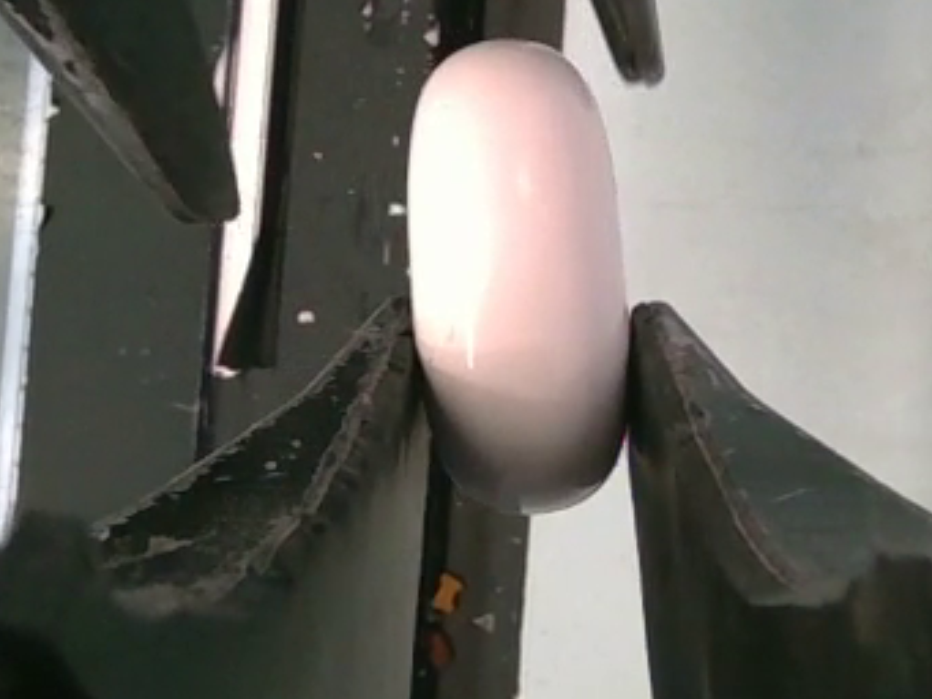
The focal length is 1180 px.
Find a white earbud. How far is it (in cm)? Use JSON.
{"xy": [517, 266], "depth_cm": 11.8}
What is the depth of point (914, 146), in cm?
27.7
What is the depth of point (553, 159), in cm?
12.2
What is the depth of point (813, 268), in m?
0.282
